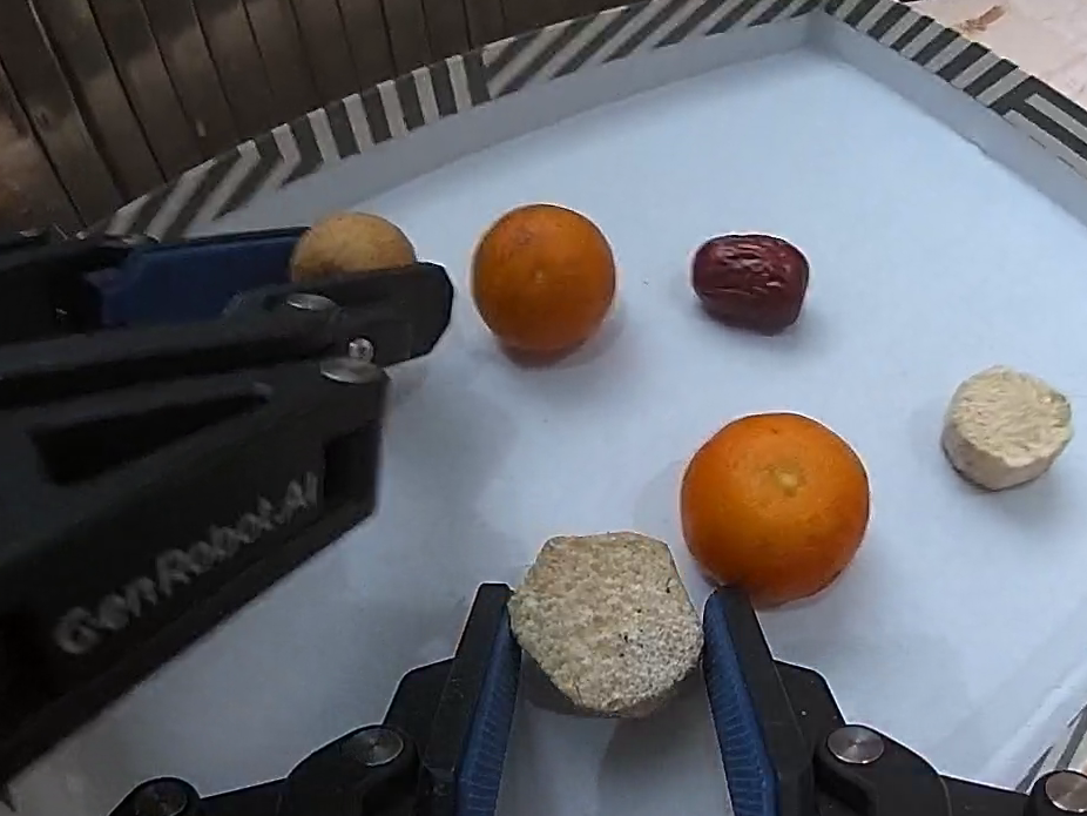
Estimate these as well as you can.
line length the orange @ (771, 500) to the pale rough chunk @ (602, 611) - 32 mm
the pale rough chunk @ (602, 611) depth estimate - 109 mm
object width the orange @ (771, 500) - 32 mm
